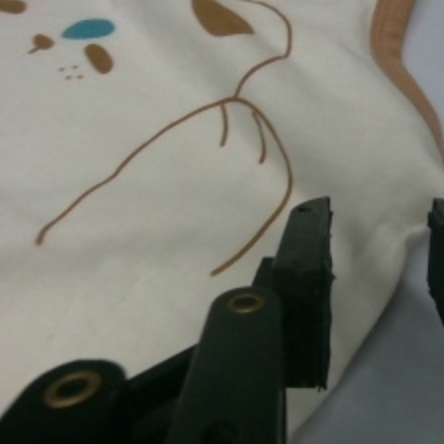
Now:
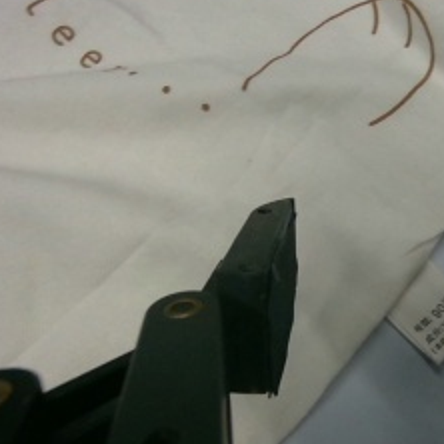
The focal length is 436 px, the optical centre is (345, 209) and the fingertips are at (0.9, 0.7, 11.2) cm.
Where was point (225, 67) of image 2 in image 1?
[23, 202]
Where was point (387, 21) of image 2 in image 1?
[238, 128]
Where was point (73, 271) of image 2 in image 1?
out of view
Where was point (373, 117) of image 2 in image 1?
[215, 264]
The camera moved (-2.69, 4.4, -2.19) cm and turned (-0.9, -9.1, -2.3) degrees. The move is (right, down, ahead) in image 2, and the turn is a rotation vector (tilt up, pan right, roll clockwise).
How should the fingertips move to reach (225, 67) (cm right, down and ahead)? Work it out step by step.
Same point in image 1: (23, 202)
Lens distortion: small
Corrected for the turn = (23, 202) rotated by (0.9, 9.1, 2.3) degrees = (120, 186)
Disparity in y = 186 - 67 = 119 px
Pixels from centre = 186 - 209 = -23 px
Depth = (focal length × move down - pixels from centre × move ahead) / disparity = (436 × 4.4 - (-23) × (-2.19)) / 119 = (1918.4 - 50.37) / 119 = 1868.03 / 119 = 15.7 cm
Right of the camera = (x - centre x) × depth / focal length = (225 - 345) × 15.7 / 436 = -4.3 cm
Down from the camera = (y - centre y) × depth / focal length = (67 - 209) × 15.7 / 436 = -5.1 cm
Offset = (right, down, depth) - fingertips = (-4.3, -5.1, 15.7) - (0.9, 0.7, 11.2) = (-5.2, -5.8, 4.5) cm
Would the fingertips close on that exact spot? no
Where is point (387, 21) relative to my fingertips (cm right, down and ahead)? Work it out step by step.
Same point in image 1: (238, 128)
Lens distortion: small
Corrected for the turn = (238, 128) rotated by (0.9, 9.1, 2.3) degrees = (312, 120)
Disparity in y = 120 - 21 = 99 px
Pixels from centre = 120 - 209 = -89 px
Depth = (focal length × move down - pixels from centre × move ahead) / disparity = (436 × 4.4 - (-89) × (-2.19)) / 99 = (1918.4 - 194.91) / 99 = 1723.49 / 99 = 17.4 cm
Right of the camera = (x - centre x) × depth / focal length = (387 - 345) × 17.4 / 436 = 1.7 cm
Down from the camera = (y - centre y) × depth / focal length = (21 - 209) × 17.4 / 436 = -7.5 cm
Offset = (right, down, depth) - fingertips = (1.7, -7.5, 17.4) - (0.9, 0.7, 11.2) = (0.8, -8.2, 6.2) cm
Would the fingertips close on that exact spot? no
